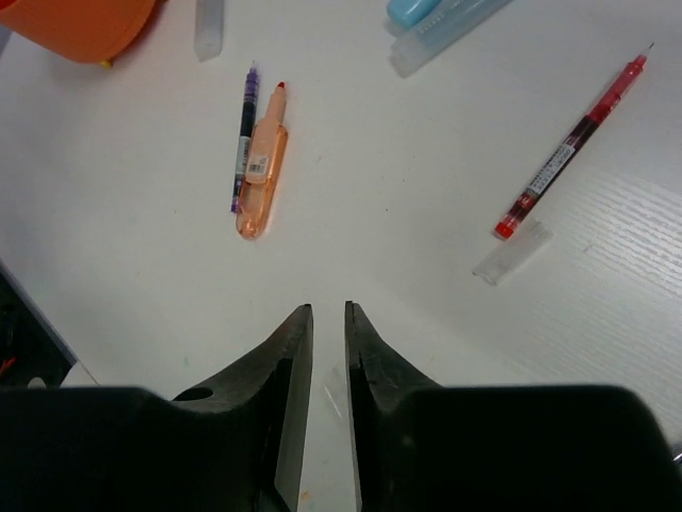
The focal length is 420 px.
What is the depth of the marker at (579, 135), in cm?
21.4
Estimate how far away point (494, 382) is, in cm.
22.7
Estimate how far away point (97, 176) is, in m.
0.393
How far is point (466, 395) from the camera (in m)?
0.034
